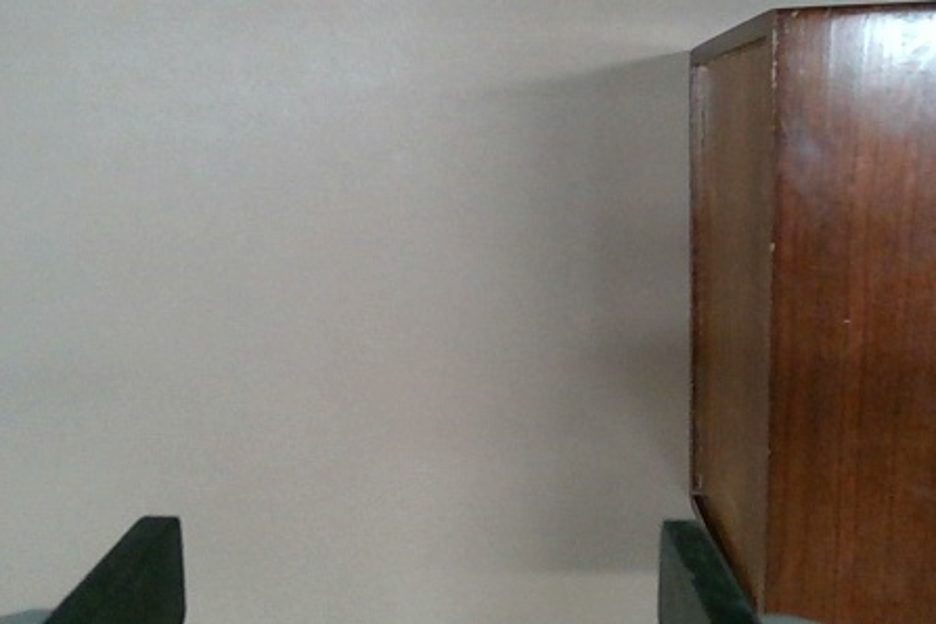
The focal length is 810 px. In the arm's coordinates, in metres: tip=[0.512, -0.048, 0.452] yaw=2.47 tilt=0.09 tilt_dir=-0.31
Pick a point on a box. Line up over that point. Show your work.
Box: pixel (907, 329)
Where the gripper would land: (508, 264)
Gap right in the picture ≈ 0.203 m
Gap up in the picture ≈ -0.007 m
Picture right, in the arm's axes = (cos(yaw), sin(yaw)) = (cos(2.47), sin(2.47)) = (-0.783, 0.622)
Picture up, in the arm's axes = (-sin(yaw), cos(yaw)) = (-0.622, -0.783)
Move = gap right × picture right + gap up × picture up = 0.203 × (-0.783, 0.622) + (-0.007) × (-0.622, -0.783) = (-0.155, 0.132) m
New position = tip + move = (0.512, -0.048) + (-0.155, 0.132) = (0.357, 0.084) m
Distance to move = √((-0.155)² + 0.132²) = 0.204 m
Lined up already (within 0.02 m)? 0.204 ≥ 0.02, so no
